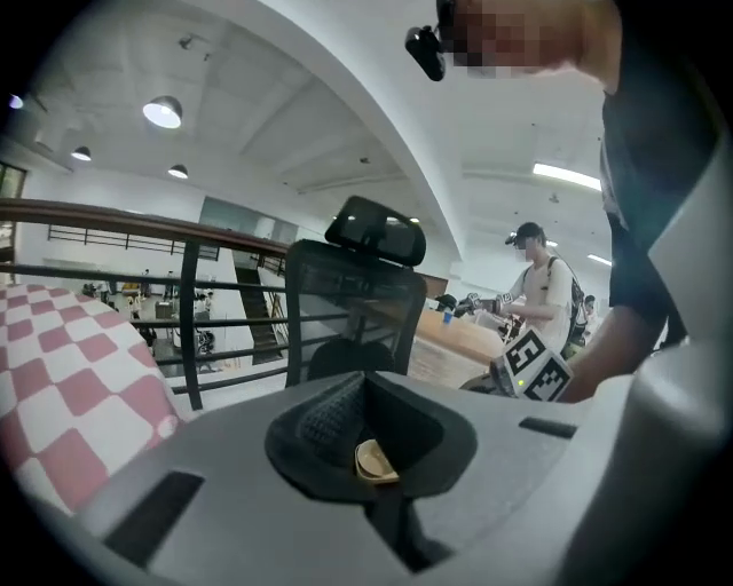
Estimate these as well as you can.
How long would a straight line from the spot at pixel (320, 305) to the spot at pixel (496, 193) be? In feet, please. Return JSON.
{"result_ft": 15}
For my depth test, please say which of the spot at pixel (253, 185) and the spot at pixel (320, 305) is the farther object. Return JSON.
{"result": "spot at pixel (253, 185)"}
In the actual world, the spot at pixel (490, 174) is how far from the spot at pixel (275, 137)? In feet, please. Return JSON.
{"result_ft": 16}
